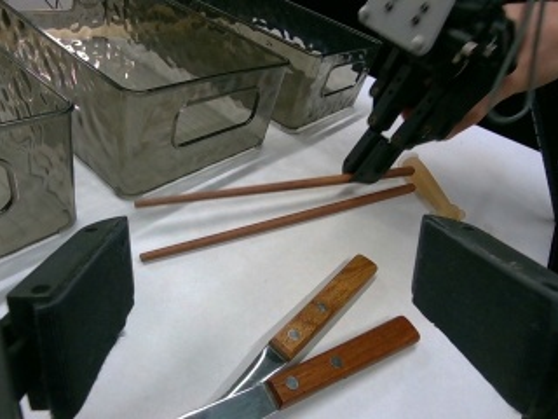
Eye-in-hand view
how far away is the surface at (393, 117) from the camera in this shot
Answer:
Its depth is about 29.9 cm.
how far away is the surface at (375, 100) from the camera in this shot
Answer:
Its depth is about 30.1 cm.
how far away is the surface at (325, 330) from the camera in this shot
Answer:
Its depth is about 20.9 cm.
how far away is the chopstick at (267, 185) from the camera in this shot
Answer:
Its depth is about 28.2 cm.
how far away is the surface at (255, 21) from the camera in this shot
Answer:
Its depth is about 51.4 cm.
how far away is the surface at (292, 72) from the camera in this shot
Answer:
Its depth is about 34.6 cm.
